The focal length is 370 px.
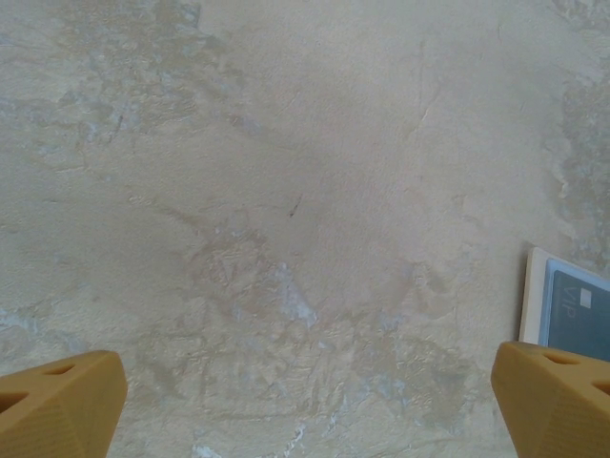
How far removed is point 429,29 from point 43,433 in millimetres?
301

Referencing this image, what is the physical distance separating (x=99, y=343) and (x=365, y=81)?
209mm

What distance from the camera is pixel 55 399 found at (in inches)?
2.80

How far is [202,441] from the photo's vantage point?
0.165 m

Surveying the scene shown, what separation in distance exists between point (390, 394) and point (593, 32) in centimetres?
34.4

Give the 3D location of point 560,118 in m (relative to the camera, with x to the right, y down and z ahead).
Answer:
(0.196, -0.081, 0.277)

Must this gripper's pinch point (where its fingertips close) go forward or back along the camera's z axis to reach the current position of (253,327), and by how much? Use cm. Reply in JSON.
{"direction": "forward", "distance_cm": 8.9}

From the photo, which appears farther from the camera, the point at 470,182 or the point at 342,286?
the point at 470,182

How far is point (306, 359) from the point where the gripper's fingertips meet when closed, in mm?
97

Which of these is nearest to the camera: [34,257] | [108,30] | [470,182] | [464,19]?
[34,257]

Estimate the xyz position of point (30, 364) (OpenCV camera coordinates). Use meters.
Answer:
(-0.115, 0.058, 0.155)

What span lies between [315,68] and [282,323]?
15.4 centimetres

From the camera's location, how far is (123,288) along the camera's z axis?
17.2cm

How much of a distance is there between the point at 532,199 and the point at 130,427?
0.883 feet

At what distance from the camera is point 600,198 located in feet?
0.875

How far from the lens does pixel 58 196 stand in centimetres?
17.4

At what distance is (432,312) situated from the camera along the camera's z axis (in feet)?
0.686

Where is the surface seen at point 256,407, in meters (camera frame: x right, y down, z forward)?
(-0.021, 0.085, 0.174)

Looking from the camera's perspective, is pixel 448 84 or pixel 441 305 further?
pixel 448 84

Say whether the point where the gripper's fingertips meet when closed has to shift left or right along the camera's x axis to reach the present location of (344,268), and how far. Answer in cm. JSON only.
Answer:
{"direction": "right", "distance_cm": 2.3}

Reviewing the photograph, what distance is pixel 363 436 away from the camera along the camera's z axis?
7.20 inches

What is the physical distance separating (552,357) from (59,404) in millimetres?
102

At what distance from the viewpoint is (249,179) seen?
0.659 feet

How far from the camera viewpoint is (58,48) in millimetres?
192

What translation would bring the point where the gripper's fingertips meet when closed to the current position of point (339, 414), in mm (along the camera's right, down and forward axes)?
(18, 59, 89)

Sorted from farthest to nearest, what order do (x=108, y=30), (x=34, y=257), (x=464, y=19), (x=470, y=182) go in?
(x=464, y=19), (x=470, y=182), (x=108, y=30), (x=34, y=257)
